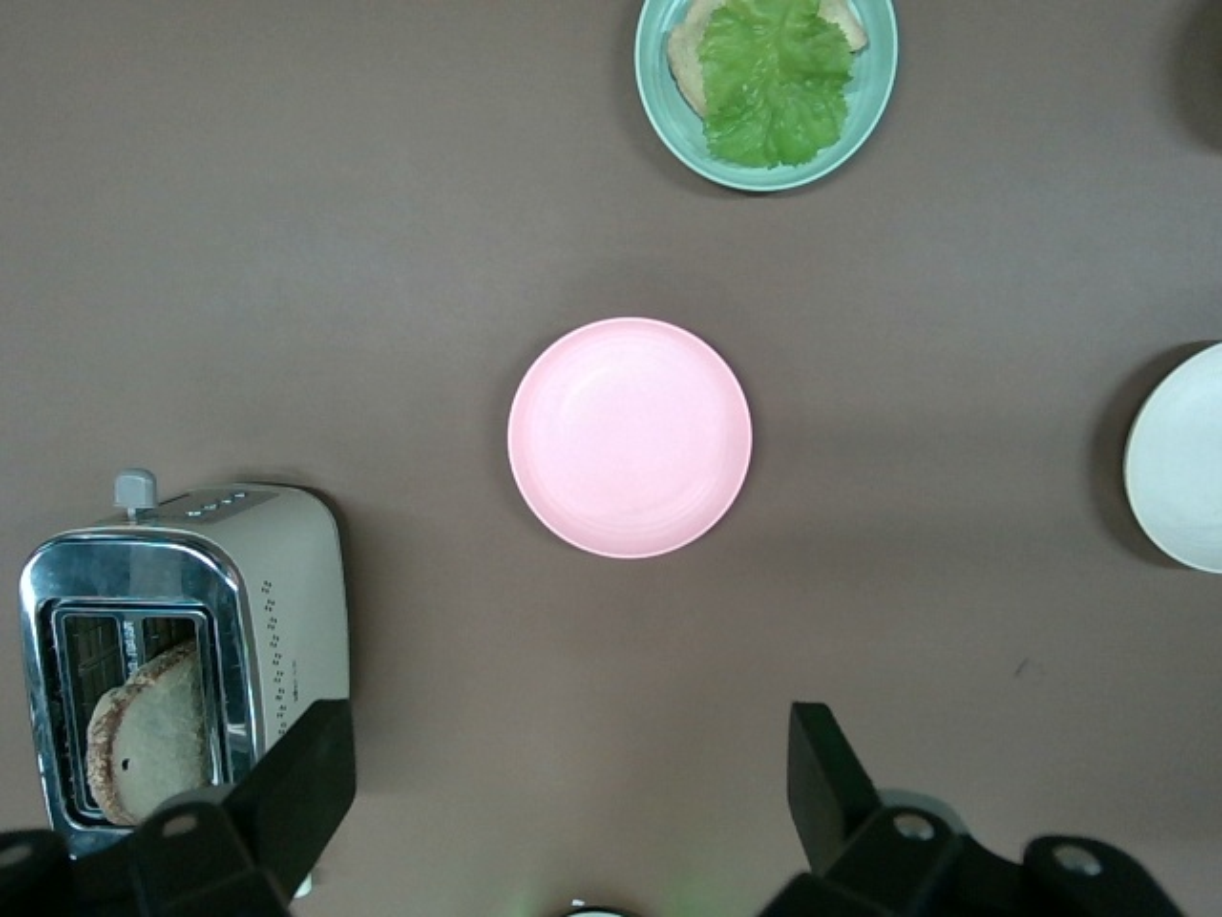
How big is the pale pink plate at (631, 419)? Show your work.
Physical span: about 19.8 cm
Edge pixels: (508, 437), (751, 437)
Apparent span = 751 - 508 = 243 px
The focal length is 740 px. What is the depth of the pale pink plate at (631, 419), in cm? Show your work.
Distance = focal length * physical span / apparent span = 740 * 19.8 / 243 = 60.3 cm
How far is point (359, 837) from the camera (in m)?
0.70
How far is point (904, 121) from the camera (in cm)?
58.5
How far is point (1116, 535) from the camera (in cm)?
63.8
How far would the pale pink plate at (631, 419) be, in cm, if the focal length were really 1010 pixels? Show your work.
Distance = focal length * physical span / apparent span = 1010 * 19.8 / 243 = 82.3 cm
